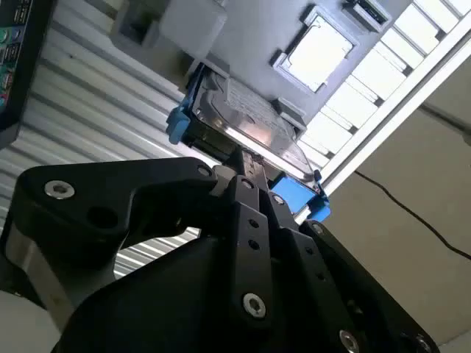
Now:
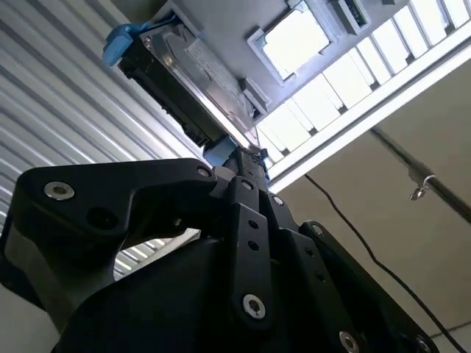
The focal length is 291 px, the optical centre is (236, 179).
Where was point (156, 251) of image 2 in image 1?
hidden
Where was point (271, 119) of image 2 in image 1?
[310, 129]
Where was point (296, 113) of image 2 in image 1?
[333, 117]
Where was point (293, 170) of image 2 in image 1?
[341, 169]
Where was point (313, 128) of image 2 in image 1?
[353, 126]
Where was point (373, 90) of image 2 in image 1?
[407, 75]
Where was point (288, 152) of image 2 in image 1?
[333, 154]
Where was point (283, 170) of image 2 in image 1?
[332, 172]
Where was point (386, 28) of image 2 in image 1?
[409, 13]
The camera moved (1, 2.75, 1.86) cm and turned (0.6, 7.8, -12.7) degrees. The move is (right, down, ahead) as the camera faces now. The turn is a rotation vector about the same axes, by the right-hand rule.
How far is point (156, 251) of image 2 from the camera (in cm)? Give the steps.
Same point in image 1: hidden, so can't triangulate
Estimated depth ~ 43.7 cm
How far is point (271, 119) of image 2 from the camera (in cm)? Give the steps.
Same point in image 1: (310, 129)
Lens distortion: small
Corrected for the turn = (310, 129) rotated by (-0.6, -7.8, 12.7) degrees = (278, 146)
Parallax in y = 146 - 119 = 27 px
Pixels from centre = 146 - 179 = -33 px
Depth = (focal length * move down - pixels from centre * move ahead) / parallax = (291 * 2.75 - (-33) * 1.86) / 27 = (800.25 - (-61.38)) / 27 = 861.63 / 27 = 31.9 cm
